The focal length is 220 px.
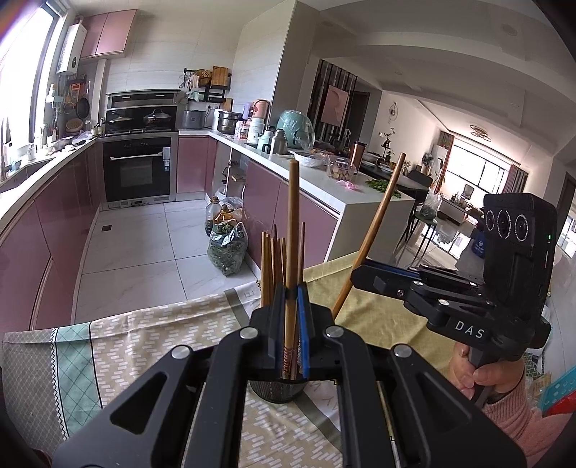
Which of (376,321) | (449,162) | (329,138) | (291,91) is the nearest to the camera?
(376,321)

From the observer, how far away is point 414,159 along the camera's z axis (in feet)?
17.528

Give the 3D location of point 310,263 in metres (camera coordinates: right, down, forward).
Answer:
(0.092, 0.136, 0.961)

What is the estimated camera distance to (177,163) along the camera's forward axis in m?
2.062

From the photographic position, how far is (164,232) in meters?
1.748

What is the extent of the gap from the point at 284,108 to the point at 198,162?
3.647 ft

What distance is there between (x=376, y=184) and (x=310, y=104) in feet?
9.157

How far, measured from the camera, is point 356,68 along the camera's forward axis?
10.055 feet

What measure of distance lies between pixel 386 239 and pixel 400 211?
0.172m

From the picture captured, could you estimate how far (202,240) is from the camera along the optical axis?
1.776 meters

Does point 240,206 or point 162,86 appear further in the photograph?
point 162,86

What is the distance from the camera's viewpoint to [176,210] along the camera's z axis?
212.2 centimetres

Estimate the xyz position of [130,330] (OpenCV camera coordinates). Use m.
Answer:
(-0.261, 0.161, 0.268)

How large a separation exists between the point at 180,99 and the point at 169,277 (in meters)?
2.090

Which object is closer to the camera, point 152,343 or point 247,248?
point 152,343

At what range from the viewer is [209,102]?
2.304 meters

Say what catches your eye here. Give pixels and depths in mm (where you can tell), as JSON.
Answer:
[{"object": "patterned cloth", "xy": [144, 342], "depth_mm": 262}, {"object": "counter", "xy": [323, 176]}]

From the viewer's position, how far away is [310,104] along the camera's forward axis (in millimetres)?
3183
